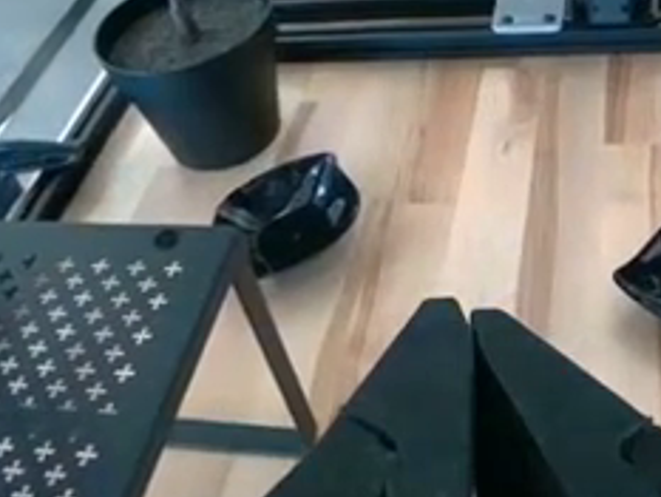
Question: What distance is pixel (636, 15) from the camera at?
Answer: 24.5 inches.

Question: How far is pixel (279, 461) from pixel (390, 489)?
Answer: 16.3 inches.

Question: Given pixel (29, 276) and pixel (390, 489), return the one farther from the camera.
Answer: Pixel (29, 276).

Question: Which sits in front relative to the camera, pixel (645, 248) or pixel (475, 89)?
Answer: Pixel (645, 248).

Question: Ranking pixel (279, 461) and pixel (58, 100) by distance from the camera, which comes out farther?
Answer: Pixel (58, 100).

